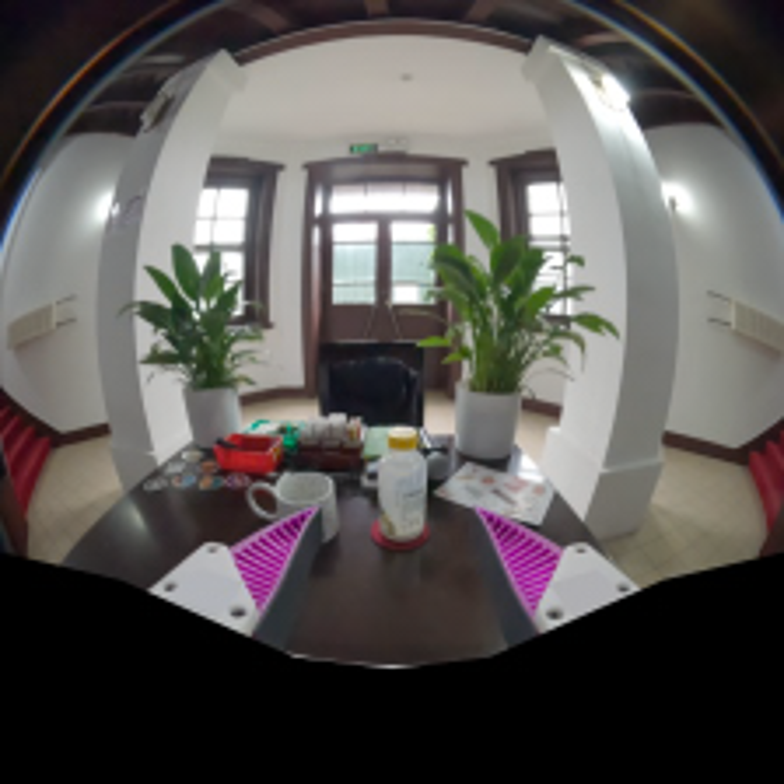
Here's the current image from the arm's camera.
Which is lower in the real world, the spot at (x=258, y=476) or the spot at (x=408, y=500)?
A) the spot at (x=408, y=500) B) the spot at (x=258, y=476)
B)
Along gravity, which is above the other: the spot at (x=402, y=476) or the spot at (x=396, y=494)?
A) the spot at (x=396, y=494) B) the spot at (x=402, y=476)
B)
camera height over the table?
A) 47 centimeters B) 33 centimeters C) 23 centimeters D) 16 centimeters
B)
